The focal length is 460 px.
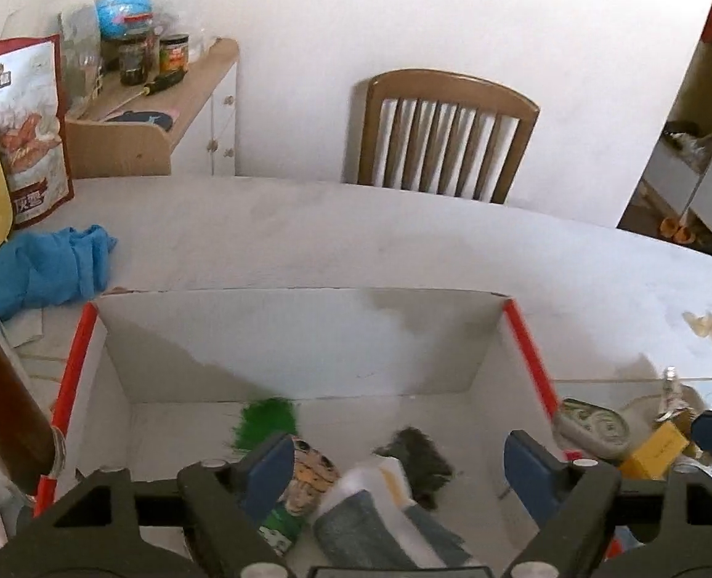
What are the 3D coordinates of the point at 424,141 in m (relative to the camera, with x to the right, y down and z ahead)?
(0.174, -0.393, 1.173)

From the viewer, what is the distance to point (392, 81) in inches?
39.90

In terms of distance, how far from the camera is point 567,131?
120.7cm

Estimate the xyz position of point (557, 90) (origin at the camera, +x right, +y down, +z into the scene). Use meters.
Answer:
(0.547, -0.569, 1.120)

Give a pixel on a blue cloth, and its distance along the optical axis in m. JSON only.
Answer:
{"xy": [54, 269], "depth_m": 0.372}

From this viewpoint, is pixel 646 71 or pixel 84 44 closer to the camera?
pixel 84 44

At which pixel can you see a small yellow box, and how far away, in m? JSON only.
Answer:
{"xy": [658, 451], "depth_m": 0.302}

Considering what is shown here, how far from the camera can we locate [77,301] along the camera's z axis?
39.3 centimetres

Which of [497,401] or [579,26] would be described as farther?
[579,26]

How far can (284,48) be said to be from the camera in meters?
1.033

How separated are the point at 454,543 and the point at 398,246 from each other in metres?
0.344

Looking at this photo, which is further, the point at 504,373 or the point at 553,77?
the point at 553,77

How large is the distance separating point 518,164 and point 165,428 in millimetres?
1116

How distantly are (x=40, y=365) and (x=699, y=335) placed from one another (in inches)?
28.83

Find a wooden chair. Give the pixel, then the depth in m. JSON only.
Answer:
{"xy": [442, 134], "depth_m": 1.160}

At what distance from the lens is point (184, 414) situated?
0.320 m

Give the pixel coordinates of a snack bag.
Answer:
[17,122]

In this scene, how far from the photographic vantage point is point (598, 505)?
0.071 meters

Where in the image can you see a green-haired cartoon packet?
(270,420)

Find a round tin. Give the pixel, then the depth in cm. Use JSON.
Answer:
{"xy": [596, 426], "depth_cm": 33.7}

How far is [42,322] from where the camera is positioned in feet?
1.208

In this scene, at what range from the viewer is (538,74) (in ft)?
3.578

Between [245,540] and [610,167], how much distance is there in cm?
153.9
